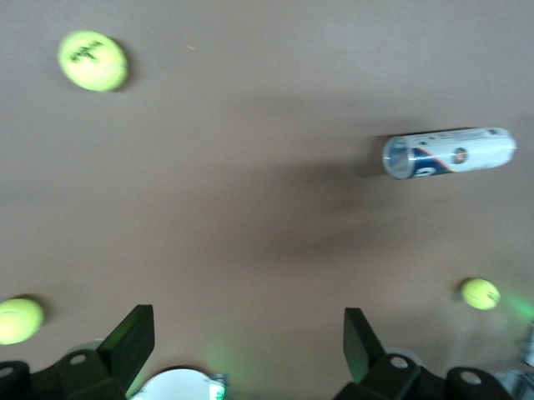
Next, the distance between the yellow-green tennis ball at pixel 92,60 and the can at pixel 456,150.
54.3 cm.

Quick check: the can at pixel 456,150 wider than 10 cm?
Nope.

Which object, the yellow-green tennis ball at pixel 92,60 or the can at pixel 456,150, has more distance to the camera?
The can.

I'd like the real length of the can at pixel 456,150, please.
22.2 cm.

